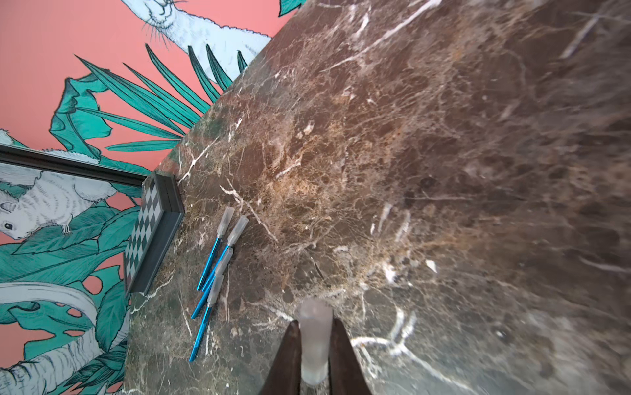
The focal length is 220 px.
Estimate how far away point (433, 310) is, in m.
0.150
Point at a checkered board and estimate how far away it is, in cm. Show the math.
Position in the image: (147, 236)
Opposite edges: (138, 292), (170, 174)
Size in the image = sqrt((170 - 138)**2 + (292 - 174)**2) = 122 px
Actual size ~ 26.2 cm
Depth = focal length * actual size / size in the image = 220 * 26.2 / 122 = 47.2 cm
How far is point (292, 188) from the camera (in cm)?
25.5
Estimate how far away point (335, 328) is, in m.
0.085
